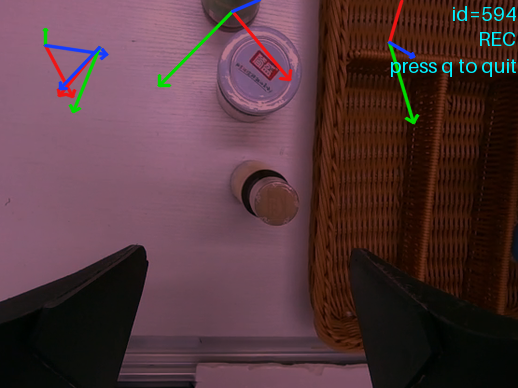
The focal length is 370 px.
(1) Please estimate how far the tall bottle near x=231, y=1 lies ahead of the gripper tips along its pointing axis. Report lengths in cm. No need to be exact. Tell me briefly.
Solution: 22 cm more.
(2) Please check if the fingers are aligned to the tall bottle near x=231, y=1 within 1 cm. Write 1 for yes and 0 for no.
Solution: 0
